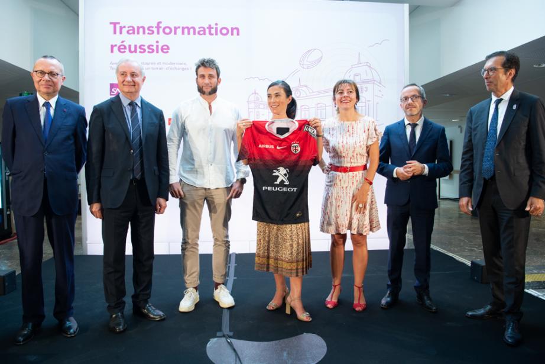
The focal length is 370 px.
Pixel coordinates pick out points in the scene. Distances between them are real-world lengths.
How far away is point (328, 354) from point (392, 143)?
5.47ft

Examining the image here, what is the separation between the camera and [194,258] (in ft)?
9.62

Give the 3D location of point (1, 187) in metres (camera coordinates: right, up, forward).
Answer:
(-4.17, -0.08, 5.77)

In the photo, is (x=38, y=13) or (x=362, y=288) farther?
(x=38, y=13)

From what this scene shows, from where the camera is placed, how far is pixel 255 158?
2.66m

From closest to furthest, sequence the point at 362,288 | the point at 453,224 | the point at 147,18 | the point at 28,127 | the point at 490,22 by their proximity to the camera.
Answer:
the point at 28,127, the point at 362,288, the point at 147,18, the point at 490,22, the point at 453,224

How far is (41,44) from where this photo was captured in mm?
6094

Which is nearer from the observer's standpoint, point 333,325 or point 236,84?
point 333,325

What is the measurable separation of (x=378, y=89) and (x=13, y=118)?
156 inches

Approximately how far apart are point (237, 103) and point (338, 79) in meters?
1.32

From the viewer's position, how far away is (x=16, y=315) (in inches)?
109

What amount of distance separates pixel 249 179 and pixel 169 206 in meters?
1.05

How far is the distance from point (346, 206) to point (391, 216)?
48cm

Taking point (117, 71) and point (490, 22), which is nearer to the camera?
point (117, 71)

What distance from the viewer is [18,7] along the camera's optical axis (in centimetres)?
540

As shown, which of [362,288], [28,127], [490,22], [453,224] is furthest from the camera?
[453,224]

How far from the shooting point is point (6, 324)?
2.60 metres

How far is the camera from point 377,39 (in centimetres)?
479

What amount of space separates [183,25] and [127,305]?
3.27m

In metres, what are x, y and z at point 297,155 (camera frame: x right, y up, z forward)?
(0.17, 0.18, 2.61)

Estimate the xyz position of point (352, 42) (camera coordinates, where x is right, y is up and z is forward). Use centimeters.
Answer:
(102, 177, 476)

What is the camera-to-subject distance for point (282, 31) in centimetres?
465

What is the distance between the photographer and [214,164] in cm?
292
